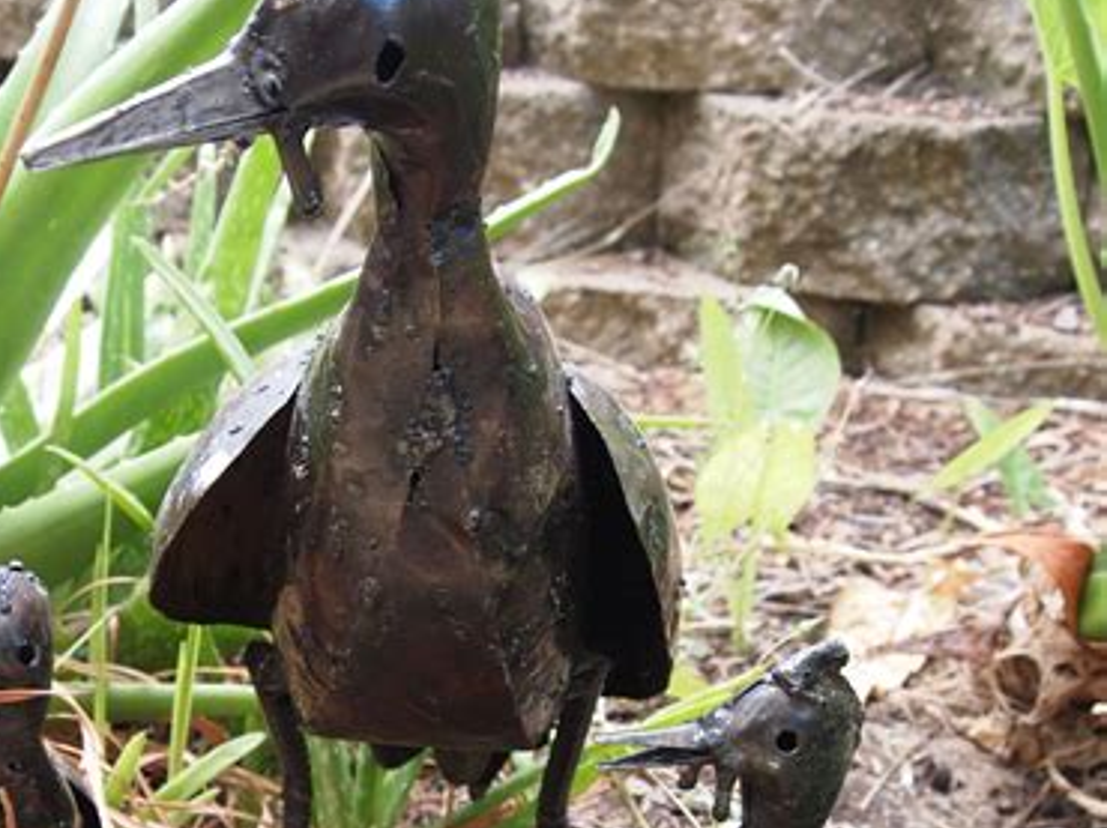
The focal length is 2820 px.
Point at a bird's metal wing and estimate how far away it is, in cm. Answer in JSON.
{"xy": [626, 545], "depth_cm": 90.9}
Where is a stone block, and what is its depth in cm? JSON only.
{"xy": [866, 195], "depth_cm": 179.9}
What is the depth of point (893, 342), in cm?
183.9
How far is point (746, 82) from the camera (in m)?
1.833
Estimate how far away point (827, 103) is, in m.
1.803
